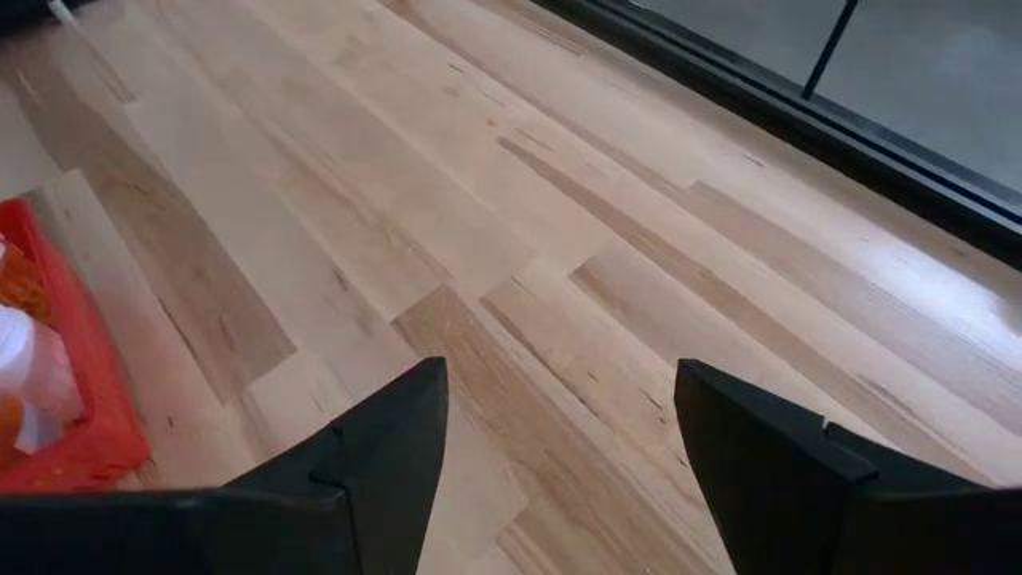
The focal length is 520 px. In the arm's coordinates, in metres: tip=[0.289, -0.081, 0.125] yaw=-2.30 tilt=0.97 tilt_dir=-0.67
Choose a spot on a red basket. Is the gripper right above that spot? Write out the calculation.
Red basket: pixel (101, 449)
Where the gripper would land: (573, 513)
Offset right in the image ≈ -0.187 m
Offset up in the image ≈ 0.015 m
Image right, in the arm's axes = (cos(yaw), sin(yaw)) = (cos(-2.30), sin(-2.30)) = (-0.666, -0.746)
Image up, in the arm's axes = (-sin(yaw), cos(yaw)) = (0.746, -0.666)
Move = offset right × image right + offset up × image up = -0.187 × (-0.666, -0.746) + 0.015 × (0.746, -0.666) = (0.136, 0.130) m
Goal = tip + move = (0.289, -0.081) + (0.136, 0.130) = (0.425, 0.049) m
Distance to move = √(0.136² + 0.130²) = 0.188 m
Lined up (within 0.02 m)? 0.188 ≥ 0.02, so no
